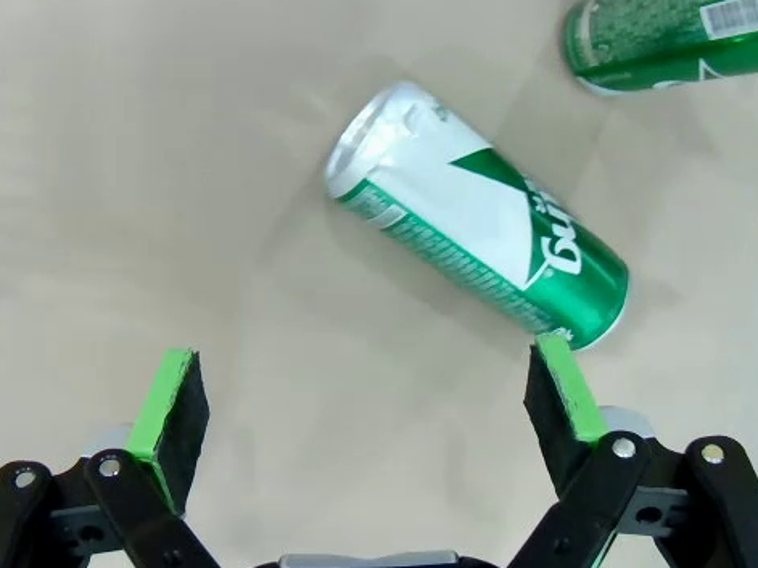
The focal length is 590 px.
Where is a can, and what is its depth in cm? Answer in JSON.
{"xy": [411, 169], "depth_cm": 19.8}
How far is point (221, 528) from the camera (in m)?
0.225
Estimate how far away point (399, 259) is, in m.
0.248
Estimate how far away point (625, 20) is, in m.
0.227
